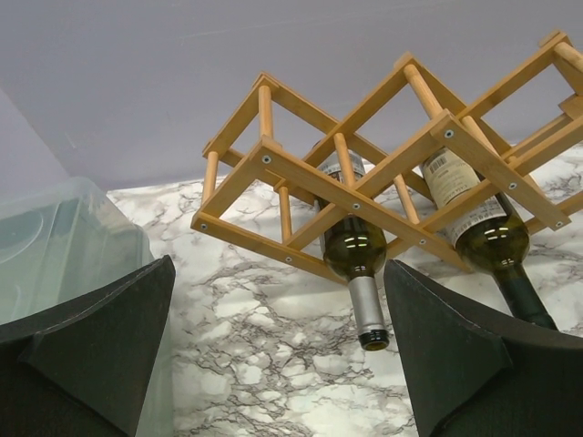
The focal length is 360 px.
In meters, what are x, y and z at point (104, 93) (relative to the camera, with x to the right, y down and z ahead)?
(-0.286, -0.195, 0.531)

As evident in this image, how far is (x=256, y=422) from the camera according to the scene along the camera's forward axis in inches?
14.76

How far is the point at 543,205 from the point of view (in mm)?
366

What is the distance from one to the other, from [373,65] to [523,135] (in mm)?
308

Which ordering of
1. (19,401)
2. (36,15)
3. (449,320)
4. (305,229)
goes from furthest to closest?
(36,15) → (305,229) → (449,320) → (19,401)

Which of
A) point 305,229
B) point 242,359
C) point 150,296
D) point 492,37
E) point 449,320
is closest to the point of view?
point 449,320

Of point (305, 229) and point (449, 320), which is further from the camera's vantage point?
point (305, 229)

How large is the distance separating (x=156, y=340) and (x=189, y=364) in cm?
32.8

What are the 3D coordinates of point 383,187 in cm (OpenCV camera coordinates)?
(8.8, -3.5, 35.0)

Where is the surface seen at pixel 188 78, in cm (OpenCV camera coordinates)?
(-15.6, -21.2, 52.1)

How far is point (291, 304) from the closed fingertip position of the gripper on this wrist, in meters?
0.324

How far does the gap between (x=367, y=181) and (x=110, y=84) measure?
0.422 metres

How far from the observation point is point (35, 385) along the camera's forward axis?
70 mm

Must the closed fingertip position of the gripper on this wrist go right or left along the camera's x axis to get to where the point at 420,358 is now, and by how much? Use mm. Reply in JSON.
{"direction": "right", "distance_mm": 45}

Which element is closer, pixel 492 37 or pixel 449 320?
pixel 449 320

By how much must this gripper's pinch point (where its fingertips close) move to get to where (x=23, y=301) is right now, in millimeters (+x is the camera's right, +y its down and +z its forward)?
(-189, 38, 106)

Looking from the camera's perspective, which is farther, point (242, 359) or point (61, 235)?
point (242, 359)

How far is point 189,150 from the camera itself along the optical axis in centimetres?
61.6

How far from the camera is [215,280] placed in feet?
1.637

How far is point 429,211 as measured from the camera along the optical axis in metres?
0.531

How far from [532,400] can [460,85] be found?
1.911 ft

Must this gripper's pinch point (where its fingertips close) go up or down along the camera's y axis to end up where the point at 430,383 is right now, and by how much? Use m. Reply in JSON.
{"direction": "down", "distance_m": 0.027}

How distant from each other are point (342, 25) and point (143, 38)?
26.9 centimetres

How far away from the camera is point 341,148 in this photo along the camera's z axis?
39.6cm

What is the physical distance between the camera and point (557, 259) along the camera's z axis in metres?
0.457

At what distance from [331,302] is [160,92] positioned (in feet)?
1.302

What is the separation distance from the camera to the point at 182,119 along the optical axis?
571mm
